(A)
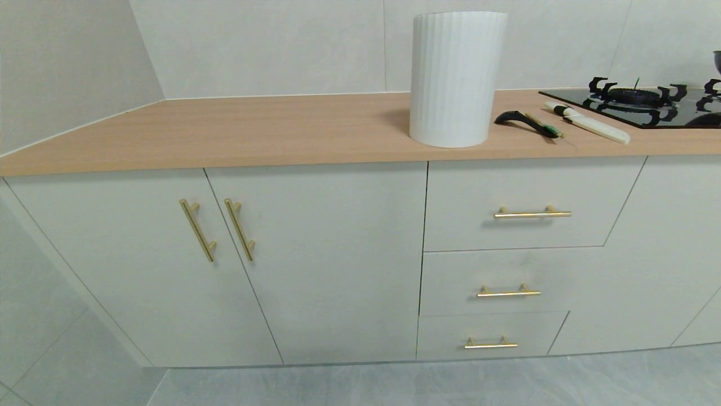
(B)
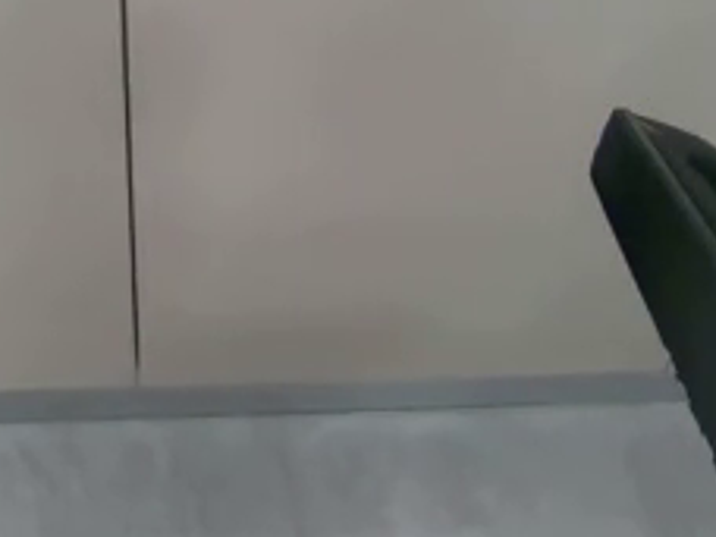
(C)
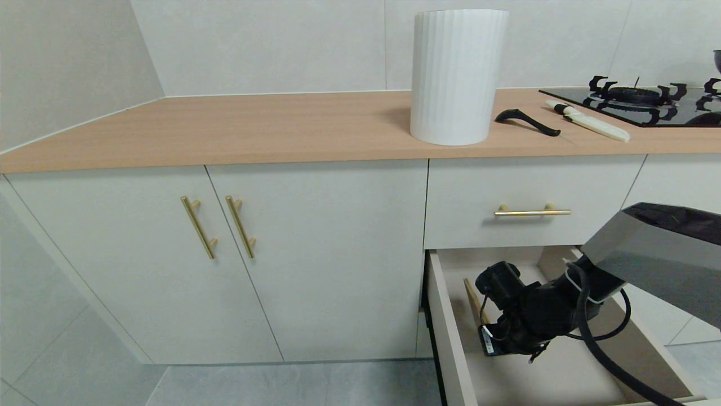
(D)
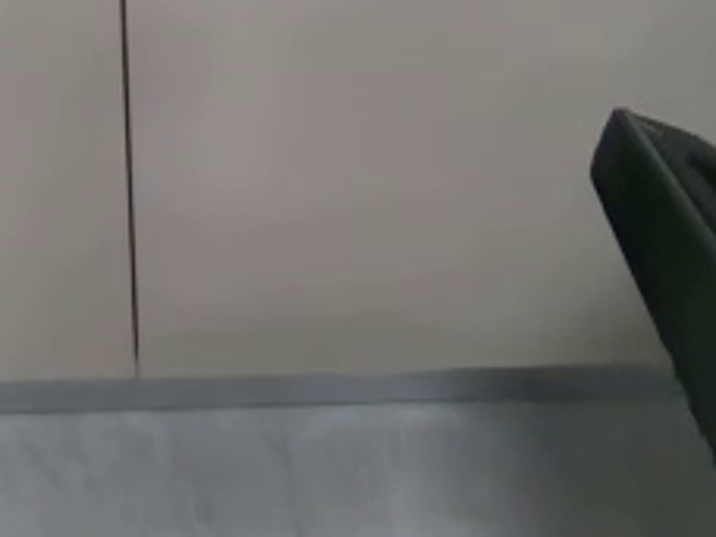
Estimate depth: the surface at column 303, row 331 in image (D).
30.3 inches.

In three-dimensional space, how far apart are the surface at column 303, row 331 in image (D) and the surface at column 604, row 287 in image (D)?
8.5 inches.

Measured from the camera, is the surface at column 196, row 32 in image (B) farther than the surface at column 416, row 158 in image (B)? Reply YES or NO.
NO.

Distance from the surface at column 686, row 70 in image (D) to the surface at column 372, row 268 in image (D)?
9.2 inches.

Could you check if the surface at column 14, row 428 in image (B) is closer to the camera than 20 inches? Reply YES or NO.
NO.

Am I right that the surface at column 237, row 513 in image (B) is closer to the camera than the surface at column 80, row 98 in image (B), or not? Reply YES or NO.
NO.

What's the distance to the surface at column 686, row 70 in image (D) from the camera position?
25.5 inches.

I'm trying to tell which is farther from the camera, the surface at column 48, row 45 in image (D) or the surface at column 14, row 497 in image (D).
The surface at column 14, row 497 in image (D).

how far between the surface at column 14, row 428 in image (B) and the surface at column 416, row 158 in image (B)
17.2 inches.

